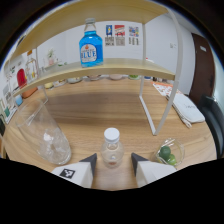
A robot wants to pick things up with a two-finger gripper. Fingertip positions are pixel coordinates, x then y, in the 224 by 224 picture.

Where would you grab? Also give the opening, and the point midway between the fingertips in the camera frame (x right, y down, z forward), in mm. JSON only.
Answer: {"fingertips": [[92, 156], [132, 137]], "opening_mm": 66, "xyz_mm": [3, 48, 115]}

